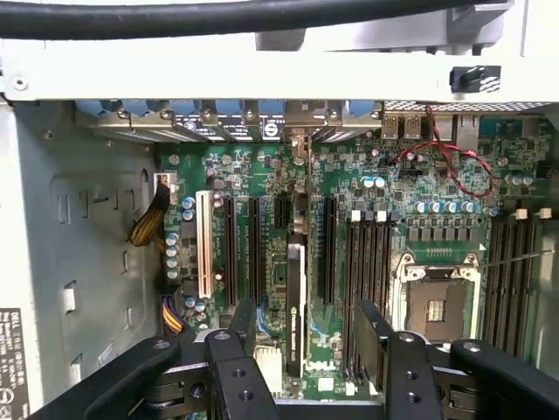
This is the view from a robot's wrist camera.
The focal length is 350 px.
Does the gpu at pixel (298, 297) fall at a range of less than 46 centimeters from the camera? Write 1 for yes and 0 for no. 1
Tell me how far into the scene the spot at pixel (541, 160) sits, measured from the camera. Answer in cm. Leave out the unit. 28.2
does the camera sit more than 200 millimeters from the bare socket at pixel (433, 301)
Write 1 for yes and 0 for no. 1
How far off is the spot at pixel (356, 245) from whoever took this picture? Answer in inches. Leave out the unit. 11.3
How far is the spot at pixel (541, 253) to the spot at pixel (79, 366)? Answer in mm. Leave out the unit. 352
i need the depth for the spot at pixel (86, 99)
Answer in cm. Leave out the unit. 12.3
